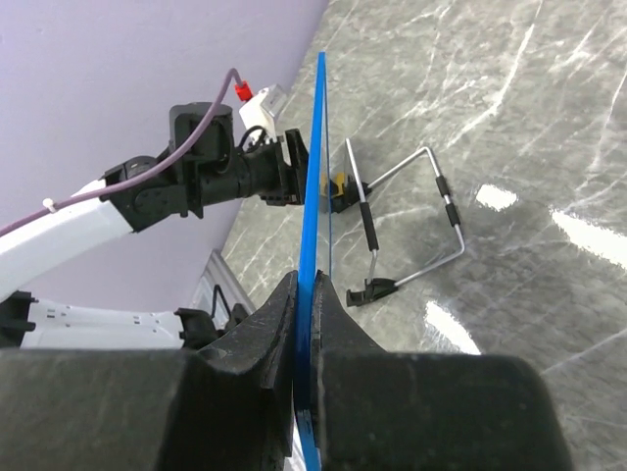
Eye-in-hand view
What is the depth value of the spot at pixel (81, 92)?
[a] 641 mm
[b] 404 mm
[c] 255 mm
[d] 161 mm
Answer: [a]
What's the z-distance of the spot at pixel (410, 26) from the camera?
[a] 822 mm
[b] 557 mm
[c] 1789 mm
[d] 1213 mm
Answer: [b]
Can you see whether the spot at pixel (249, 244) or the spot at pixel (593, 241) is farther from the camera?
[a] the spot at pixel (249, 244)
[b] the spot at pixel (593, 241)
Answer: [a]
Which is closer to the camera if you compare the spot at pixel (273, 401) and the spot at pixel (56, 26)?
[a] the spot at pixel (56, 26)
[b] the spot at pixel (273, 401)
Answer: [b]
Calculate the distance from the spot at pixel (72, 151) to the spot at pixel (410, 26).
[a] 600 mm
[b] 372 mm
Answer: [a]
